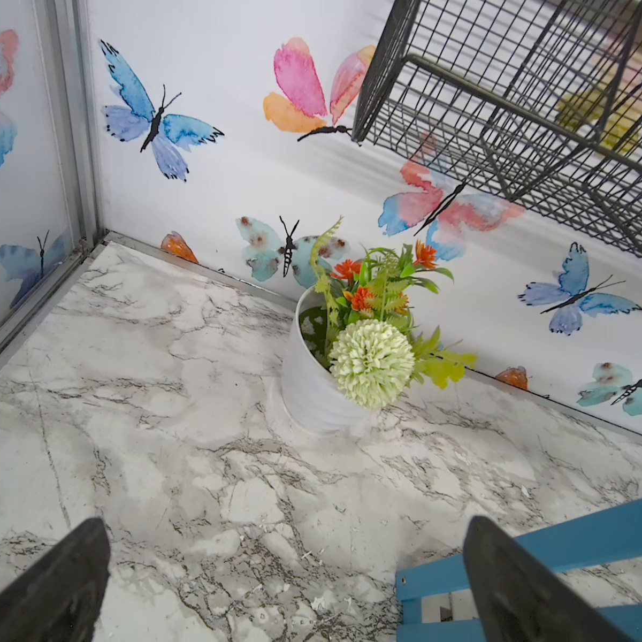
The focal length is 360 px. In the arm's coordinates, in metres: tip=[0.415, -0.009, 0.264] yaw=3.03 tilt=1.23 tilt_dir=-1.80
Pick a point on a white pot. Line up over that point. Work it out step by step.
White pot: at (323, 411)
Spot straight below the gripper: (177, 626)
Error right in the image ≈ 0.104 m
Error up in the image ≈ 0.151 m
Image right, in the arm's axes = (cos(yaw), sin(yaw)) = (cos(3.03), sin(3.03)) = (-0.994, 0.111)
Image up, in the arm's axes = (-sin(yaw), cos(yaw)) = (-0.111, -0.994)
Move = error right * image right + error up * image up = 0.104 * (-0.994, 0.111) + 0.151 * (-0.111, -0.994) = (-0.120, -0.139) m
Goal = tip + move = (0.415, -0.009) + (-0.120, -0.139) = (0.295, -0.148) m
Length of the move = sqrt((-0.120)^2 + (-0.139)^2) = 0.184 m
Already lined up (within 0.02 m)? 0.184 >= 0.02, so no
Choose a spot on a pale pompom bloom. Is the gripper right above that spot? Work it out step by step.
Pale pompom bloom: at (373, 355)
Spot straight below the gripper: (177, 626)
Error right in the image ≈ 0.101 m
Error up in the image ≈ 0.139 m
Image right, in the arm's axes = (cos(yaw), sin(yaw)) = (cos(3.03), sin(3.03)) = (-0.994, 0.111)
Image up, in the arm's axes = (-sin(yaw), cos(yaw)) = (-0.111, -0.994)
Move = error right * image right + error up * image up = 0.101 * (-0.994, 0.111) + 0.139 * (-0.111, -0.994) = (-0.116, -0.127) m
Goal = tip + move = (0.415, -0.009) + (-0.116, -0.127) = (0.299, -0.136) m
Length of the move = sqrt((-0.116)^2 + (-0.127)^2) = 0.172 m
Lined up (within 0.02 m)? 0.172 >= 0.02, so no
